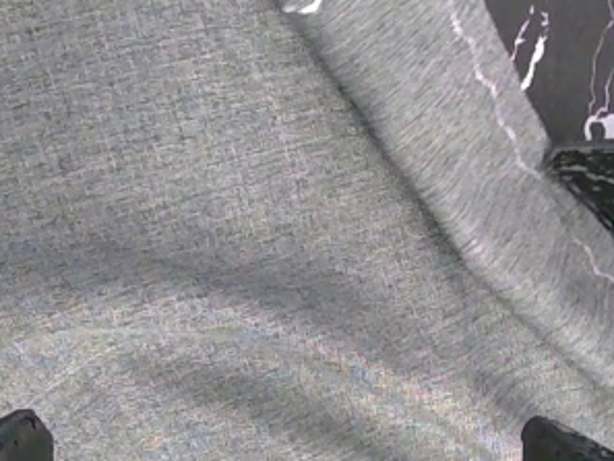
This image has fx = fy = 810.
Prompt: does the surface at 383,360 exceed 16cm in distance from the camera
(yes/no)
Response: yes

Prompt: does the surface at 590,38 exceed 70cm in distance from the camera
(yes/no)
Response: no

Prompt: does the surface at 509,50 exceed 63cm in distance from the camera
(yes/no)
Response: no

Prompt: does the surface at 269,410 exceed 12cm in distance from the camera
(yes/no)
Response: yes

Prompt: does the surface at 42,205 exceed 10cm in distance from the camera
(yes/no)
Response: yes

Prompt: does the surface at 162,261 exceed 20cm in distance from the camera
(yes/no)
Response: yes

